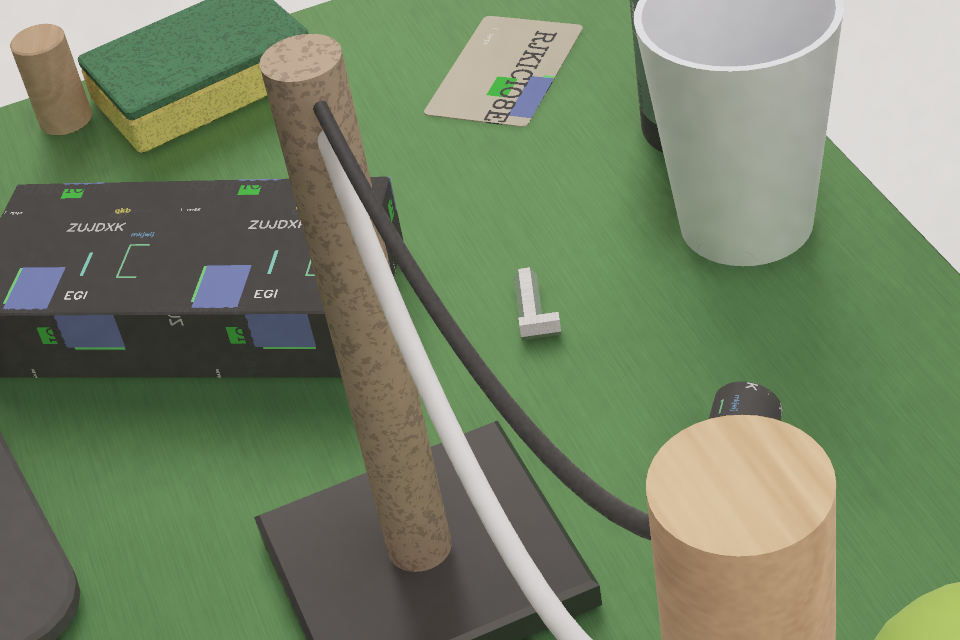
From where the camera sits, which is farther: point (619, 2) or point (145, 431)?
point (619, 2)

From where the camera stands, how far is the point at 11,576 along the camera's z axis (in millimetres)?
653

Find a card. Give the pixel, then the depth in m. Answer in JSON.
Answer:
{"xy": [504, 71], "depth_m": 0.866}

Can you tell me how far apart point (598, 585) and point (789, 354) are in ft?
0.471

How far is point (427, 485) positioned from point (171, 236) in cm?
20.7

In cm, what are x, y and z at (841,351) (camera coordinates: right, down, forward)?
(14.3, 1.2, 69.5)

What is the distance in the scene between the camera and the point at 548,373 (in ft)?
2.323

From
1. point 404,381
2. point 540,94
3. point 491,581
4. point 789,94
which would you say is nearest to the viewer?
point 404,381

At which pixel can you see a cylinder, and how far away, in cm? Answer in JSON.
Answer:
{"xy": [51, 79], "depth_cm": 85.6}

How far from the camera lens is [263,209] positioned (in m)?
0.751

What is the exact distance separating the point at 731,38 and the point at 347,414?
224 mm

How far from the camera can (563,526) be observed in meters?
0.648

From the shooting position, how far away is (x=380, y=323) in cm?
54.4

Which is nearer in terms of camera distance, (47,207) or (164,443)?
(164,443)

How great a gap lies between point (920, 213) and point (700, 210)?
103.9 centimetres

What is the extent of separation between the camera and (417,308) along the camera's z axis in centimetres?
74.8

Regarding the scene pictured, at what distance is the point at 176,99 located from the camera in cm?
84.9

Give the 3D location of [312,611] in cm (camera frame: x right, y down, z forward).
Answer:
(-5.9, 10.2, 61.5)

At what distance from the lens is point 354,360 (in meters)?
0.553
